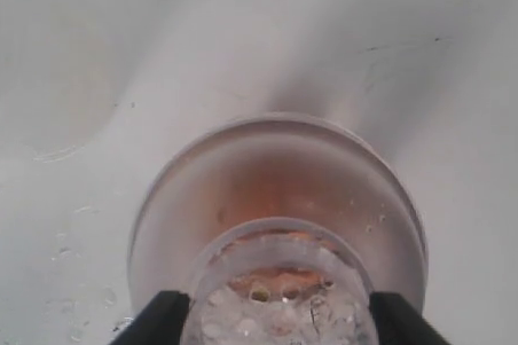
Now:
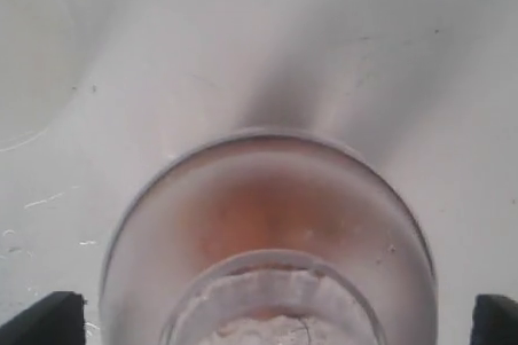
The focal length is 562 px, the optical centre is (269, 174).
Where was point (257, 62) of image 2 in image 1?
[274, 73]
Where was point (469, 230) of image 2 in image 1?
[478, 220]
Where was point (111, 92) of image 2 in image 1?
[146, 106]
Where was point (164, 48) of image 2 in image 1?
[192, 65]
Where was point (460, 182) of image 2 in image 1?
[467, 175]
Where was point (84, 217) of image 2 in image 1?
[124, 219]
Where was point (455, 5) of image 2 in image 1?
[453, 13]
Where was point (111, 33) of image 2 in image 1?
[145, 55]
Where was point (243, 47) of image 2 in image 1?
[262, 61]
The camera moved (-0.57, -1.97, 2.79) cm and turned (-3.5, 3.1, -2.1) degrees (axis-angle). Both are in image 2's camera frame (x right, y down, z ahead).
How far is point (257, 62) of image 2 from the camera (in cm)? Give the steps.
Match in image 1: (274, 73)
Lens distortion: small
With the camera's turn undone = (274, 73) rotated by (3.5, -3.1, 2.1) degrees = (248, 37)
Parallax in y = 37 - 62 = -25 px
Pixels from centre = 37 - 174 = -137 px
Depth = (focal length · move down - pixels from centre · move ahead) / parallax = (562 · (-1.97) - (-137) · 2.79) / (-25) = (-1107.14 - (-382.23)) / (-25) = -724.91 / (-25) = 29.0 cm
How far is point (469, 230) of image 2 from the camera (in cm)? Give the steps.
Match in image 1: (478, 220)
Lens distortion: small
With the camera's turn undone = (478, 220) rotated by (3.5, -3.1, 2.1) degrees = (442, 192)
Parallax in y = 192 - 230 = -38 px
Pixels from centre = 192 - 174 = 18 px
Depth = (focal length · move down - pixels from centre · move ahead) / parallax = (562 · (-1.97) - 18 · 2.79) / (-38) = (-1107.14 - 50.22) / (-38) = -1157.36 / (-38) = 30.5 cm
